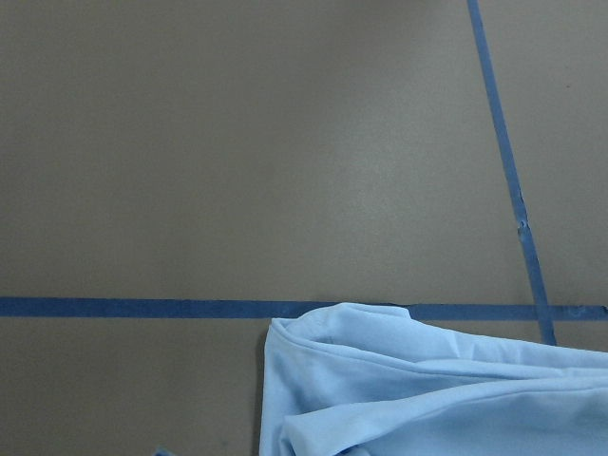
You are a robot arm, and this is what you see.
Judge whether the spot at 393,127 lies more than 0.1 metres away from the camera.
Yes.

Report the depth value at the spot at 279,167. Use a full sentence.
The estimated depth of the spot at 279,167 from the camera is 0.277 metres.

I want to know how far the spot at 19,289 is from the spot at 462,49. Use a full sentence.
Going straight from the spot at 19,289 to the spot at 462,49 covers 0.344 metres.

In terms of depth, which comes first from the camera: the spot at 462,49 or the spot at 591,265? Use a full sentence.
Of the two, the spot at 462,49 and the spot at 591,265, the one nearest the camera is the spot at 591,265.

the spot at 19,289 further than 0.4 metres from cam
No.

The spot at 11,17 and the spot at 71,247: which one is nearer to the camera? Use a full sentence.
Of the spot at 71,247 and the spot at 11,17, the one nearer the lens is the spot at 71,247.

